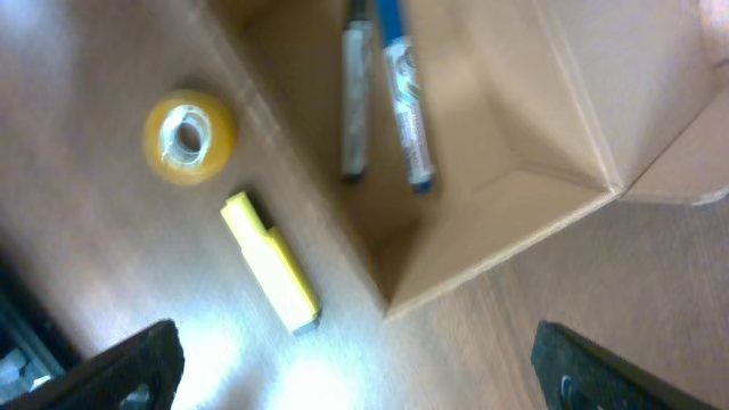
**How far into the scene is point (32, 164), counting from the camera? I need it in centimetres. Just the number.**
26.8

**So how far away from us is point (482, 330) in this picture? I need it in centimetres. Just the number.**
30.7

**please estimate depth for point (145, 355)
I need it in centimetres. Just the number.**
7.8

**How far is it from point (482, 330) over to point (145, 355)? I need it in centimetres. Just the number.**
28.1

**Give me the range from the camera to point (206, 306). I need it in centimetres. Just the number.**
29.6

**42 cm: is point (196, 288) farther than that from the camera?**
no

